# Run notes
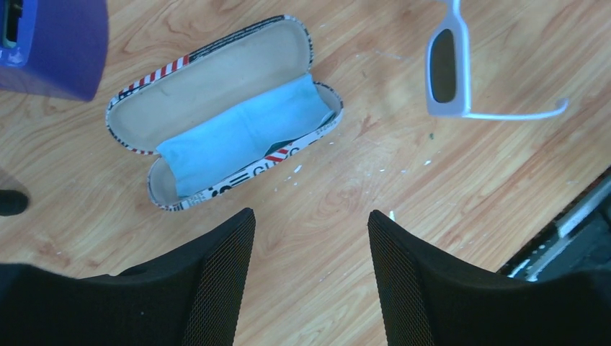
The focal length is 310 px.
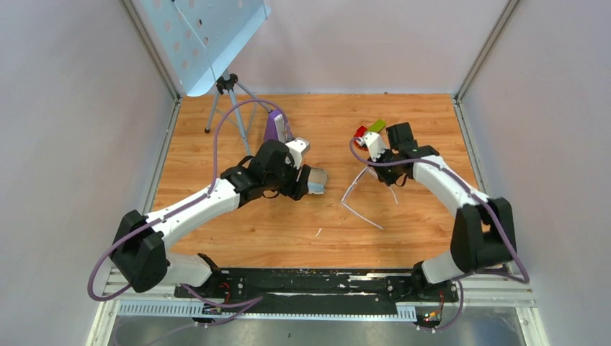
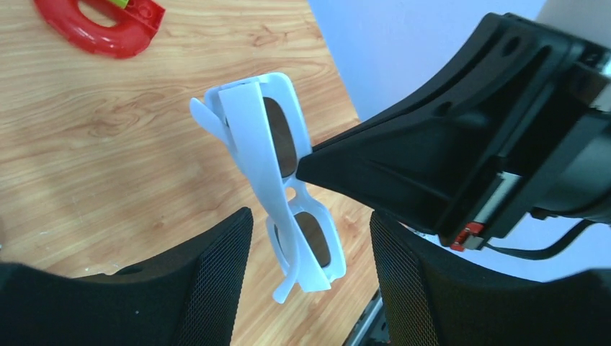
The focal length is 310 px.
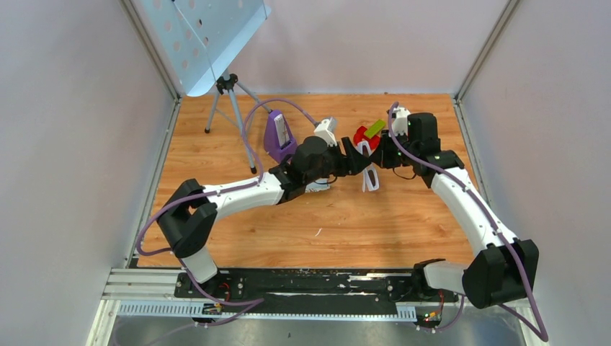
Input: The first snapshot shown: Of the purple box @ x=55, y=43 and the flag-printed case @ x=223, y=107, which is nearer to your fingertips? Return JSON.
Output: {"answer": "flag-printed case"}
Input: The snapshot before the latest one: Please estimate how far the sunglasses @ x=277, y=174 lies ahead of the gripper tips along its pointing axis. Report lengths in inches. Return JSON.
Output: {"answer_in": 0.5}
